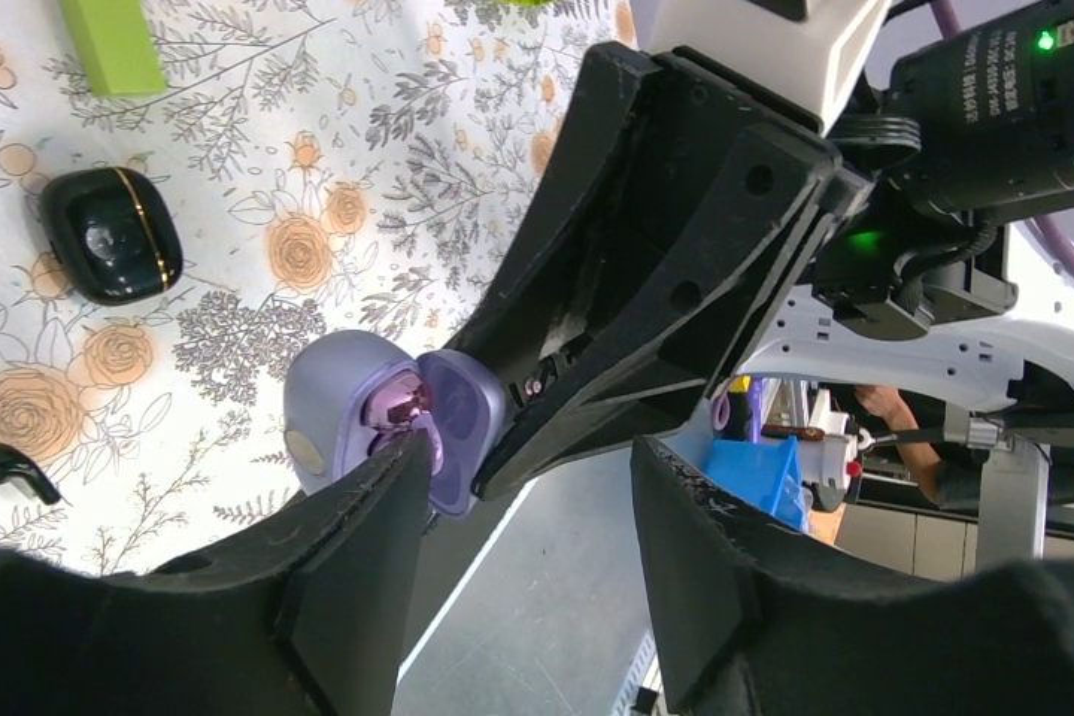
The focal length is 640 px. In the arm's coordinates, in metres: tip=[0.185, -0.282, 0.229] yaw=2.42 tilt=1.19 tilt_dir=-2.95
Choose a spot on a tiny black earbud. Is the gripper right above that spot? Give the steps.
Tiny black earbud: pixel (5, 466)
Spot straight below the gripper: (101, 395)
Offset right in the image ≈ -0.038 m
Offset up in the image ≈ -0.022 m
Image right, in the arm's axes = (cos(yaw), sin(yaw)) = (cos(2.42), sin(2.42)) = (-0.751, 0.661)
Image up, in the arm's axes = (-sin(yaw), cos(yaw)) = (-0.661, -0.751)
Move = offset right × image right + offset up × image up = -0.038 × (-0.751, 0.661) + (-0.022) × (-0.661, -0.751) = (0.043, -0.009) m
Target = tip + move = (0.185, -0.282) + (0.043, -0.009) = (0.228, -0.291) m
Distance to move = √(0.043² + (-0.009)²) = 0.044 m
Lined up (within 0.02 m)? 0.044 ≥ 0.02, so no
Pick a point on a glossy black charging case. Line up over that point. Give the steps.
Glossy black charging case: pixel (105, 215)
Spot straight below the gripper: (101, 395)
Offset right in the image ≈ -0.007 m
Offset up in the image ≈ 0.072 m
Image right, in the arm's axes = (cos(yaw), sin(yaw)) = (cos(2.42), sin(2.42)) = (-0.751, 0.661)
Image up, in the arm's axes = (-sin(yaw), cos(yaw)) = (-0.661, -0.751)
Move = offset right × image right + offset up × image up = -0.007 × (-0.751, 0.661) + 0.072 × (-0.661, -0.751) = (-0.042, -0.059) m
Target = tip + move = (0.185, -0.282) + (-0.042, -0.059) = (0.143, -0.341) m
Distance to move = √((-0.042)² + (-0.059)²) = 0.072 m
Lined up before the move (within 0.02 m)? 0.072 ≥ 0.02, so no
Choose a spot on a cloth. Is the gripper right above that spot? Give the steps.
Cloth: pixel (342, 142)
Spot straight below the gripper: (101, 395)
Offset right in the image ≈ 0.126 m
Offset up in the image ≈ 0.136 m
Image right, in the arm's axes = (cos(yaw), sin(yaw)) = (cos(2.42), sin(2.42)) = (-0.751, 0.661)
Image up, in the arm's axes = (-sin(yaw), cos(yaw)) = (-0.661, -0.751)
Move = offset right × image right + offset up × image up = 0.126 × (-0.751, 0.661) + 0.136 × (-0.661, -0.751) = (-0.185, -0.019) m
Target = tip + move = (0.185, -0.282) + (-0.185, -0.019) = (0.000, -0.301) m
Distance to move = √((-0.185)² + (-0.019)²) = 0.186 m
Lined up (within 0.02 m)? 0.186 ≥ 0.02, so no
